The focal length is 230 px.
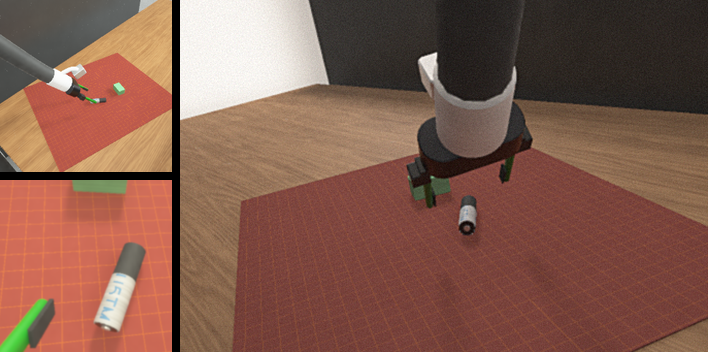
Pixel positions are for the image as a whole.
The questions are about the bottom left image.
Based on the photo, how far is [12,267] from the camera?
184mm

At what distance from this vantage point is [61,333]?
159mm

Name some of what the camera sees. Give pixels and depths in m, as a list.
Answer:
- battery (120, 288): 0.152 m

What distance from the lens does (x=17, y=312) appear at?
168 mm

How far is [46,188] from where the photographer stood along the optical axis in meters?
0.22

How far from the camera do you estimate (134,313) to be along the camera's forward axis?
0.531ft

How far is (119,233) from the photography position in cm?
19.3
